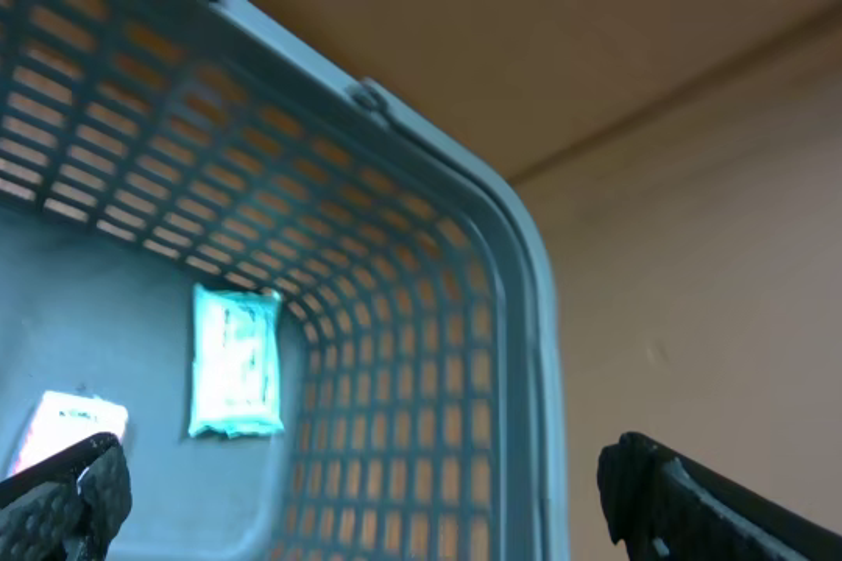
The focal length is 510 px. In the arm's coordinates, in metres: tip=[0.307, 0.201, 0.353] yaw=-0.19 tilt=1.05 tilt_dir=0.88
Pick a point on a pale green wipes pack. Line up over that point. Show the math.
Pale green wipes pack: pixel (237, 373)
Spot straight below the gripper: (36, 483)
Offset right in the image ~ 0.118 m
Offset up in the image ~ 0.088 m
Image right, in the arm's axes = (cos(yaw), sin(yaw)) = (cos(-0.19), sin(-0.19)) = (0.982, -0.189)
Image up, in the arm's axes = (-sin(yaw), cos(yaw)) = (0.189, 0.982)
Move = offset right * image right + offset up * image up = 0.118 * (0.982, -0.189) + 0.088 * (0.189, 0.982) = (0.133, 0.064) m
Target = tip + move = (0.307, 0.201) + (0.133, 0.064) = (0.440, 0.265) m
Length of the move = sqrt(0.133**2 + 0.064**2) = 0.148 m
Lined up already (within 0.02 m)? 0.148 >= 0.02, so no
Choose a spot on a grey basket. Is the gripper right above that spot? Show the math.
Grey basket: pixel (150, 122)
Spot straight below the gripper: (36, 483)
Offset right in the image ~ -0.013 m (measured in the arm's xy plane; from this camera angle, the point appears right of the landing spot)
Offset up in the image ~ 0.192 m
Image right, in the arm's axes = (cos(yaw), sin(yaw)) = (cos(-0.19), sin(-0.19)) = (0.982, -0.189)
Image up, in the arm's axes = (-sin(yaw), cos(yaw)) = (0.189, 0.982)
Move = offset right * image right + offset up * image up = -0.013 * (0.982, -0.189) + 0.192 * (0.189, 0.982) = (0.024, 0.191) m
Target = tip + move = (0.307, 0.201) + (0.024, 0.191) = (0.331, 0.392) m
Length of the move = sqrt(0.024**2 + 0.191**2) = 0.193 m
Lined up (within 0.02 m)? 0.193 >= 0.02, so no
